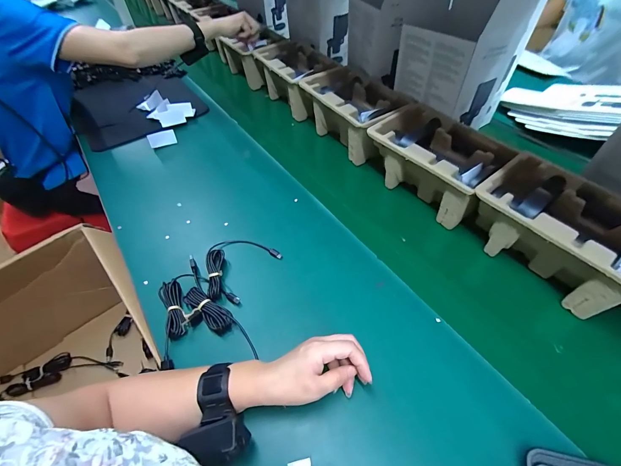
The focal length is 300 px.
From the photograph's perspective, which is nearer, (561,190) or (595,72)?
(561,190)

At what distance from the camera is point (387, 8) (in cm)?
59.4

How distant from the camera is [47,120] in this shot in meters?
0.768

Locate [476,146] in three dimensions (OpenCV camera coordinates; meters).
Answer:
(0.295, -0.154, 0.540)

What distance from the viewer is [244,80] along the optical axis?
96.8cm

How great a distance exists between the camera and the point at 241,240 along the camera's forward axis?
0.539 meters

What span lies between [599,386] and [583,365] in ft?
0.101

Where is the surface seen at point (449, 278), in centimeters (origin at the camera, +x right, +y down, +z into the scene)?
(24.7, 8.0, 54.0)

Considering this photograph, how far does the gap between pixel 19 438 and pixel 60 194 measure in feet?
3.096

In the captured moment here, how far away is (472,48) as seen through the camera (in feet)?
1.591

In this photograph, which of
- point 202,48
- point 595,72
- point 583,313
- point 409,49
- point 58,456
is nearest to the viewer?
point 58,456

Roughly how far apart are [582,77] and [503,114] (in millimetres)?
606

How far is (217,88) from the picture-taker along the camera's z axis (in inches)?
41.09

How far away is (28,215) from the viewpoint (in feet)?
3.071

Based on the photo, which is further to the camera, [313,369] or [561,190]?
[561,190]

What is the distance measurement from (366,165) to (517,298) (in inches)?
14.53

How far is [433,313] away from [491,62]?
1.437 ft

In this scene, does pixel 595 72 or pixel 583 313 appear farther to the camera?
pixel 595 72

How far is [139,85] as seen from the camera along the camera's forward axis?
0.916 meters

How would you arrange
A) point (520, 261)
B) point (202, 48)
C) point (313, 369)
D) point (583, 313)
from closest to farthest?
1. point (313, 369)
2. point (583, 313)
3. point (520, 261)
4. point (202, 48)

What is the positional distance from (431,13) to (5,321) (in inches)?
42.54

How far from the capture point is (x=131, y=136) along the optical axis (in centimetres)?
74.2

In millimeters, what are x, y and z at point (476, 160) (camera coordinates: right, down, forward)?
(279, -121, 512)
